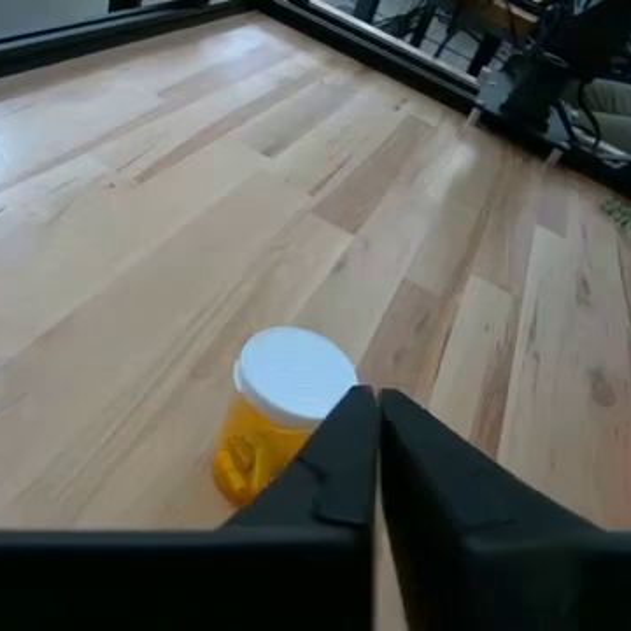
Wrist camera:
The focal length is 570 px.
The Euclidean distance from the gripper fingertips to the white cap at (293, 374) is 9.6 centimeters.
